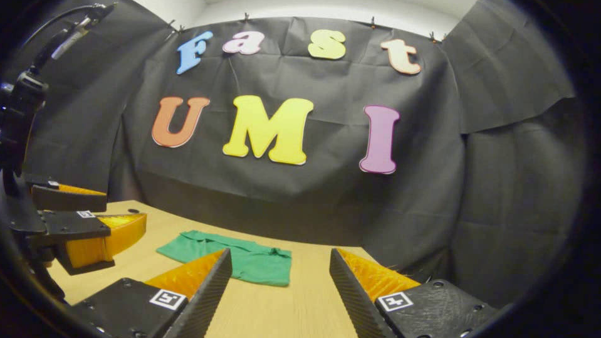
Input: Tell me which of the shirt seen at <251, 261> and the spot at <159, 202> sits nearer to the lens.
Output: Closer: the shirt seen at <251, 261>
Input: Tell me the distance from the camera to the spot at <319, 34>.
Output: Approximately 85.8 centimeters.
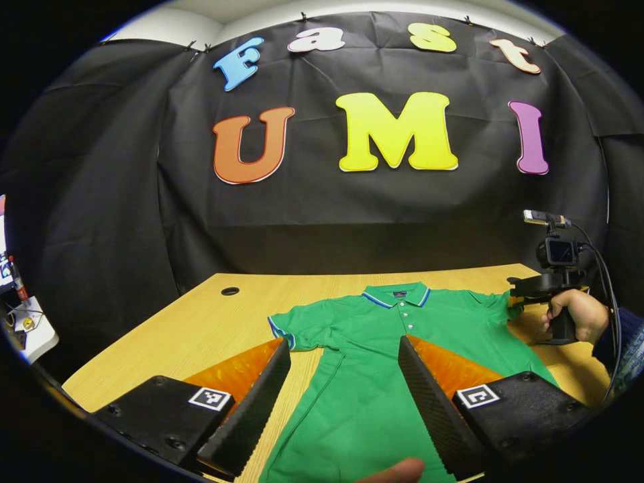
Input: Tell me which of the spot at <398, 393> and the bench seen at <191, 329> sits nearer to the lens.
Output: Closer: the spot at <398, 393>
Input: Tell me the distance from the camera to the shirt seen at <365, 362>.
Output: Approximately 26.2 centimeters.
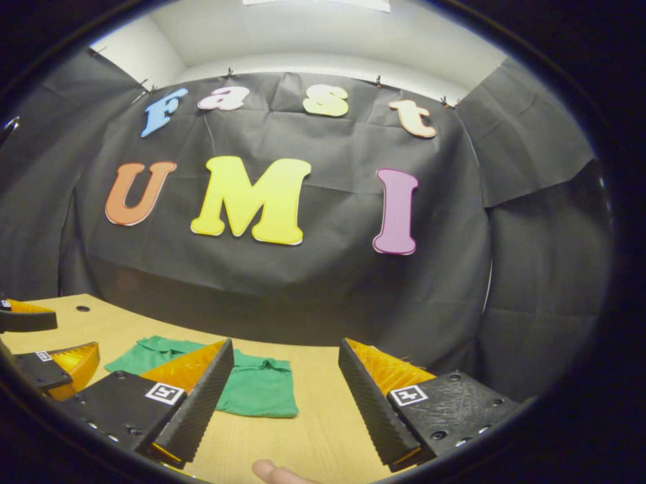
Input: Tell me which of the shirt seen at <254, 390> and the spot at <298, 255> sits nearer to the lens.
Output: Closer: the shirt seen at <254, 390>
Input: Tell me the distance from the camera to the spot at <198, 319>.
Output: Approximately 54.4 centimeters.
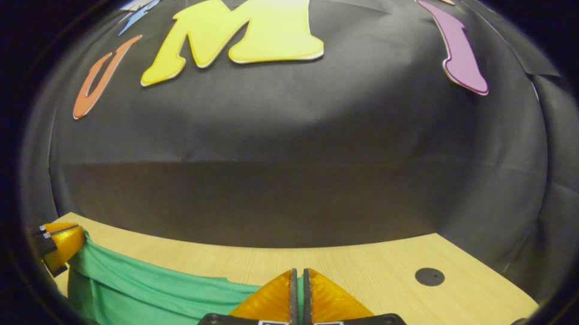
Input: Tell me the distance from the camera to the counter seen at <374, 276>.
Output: Approximately 22.7 centimeters.
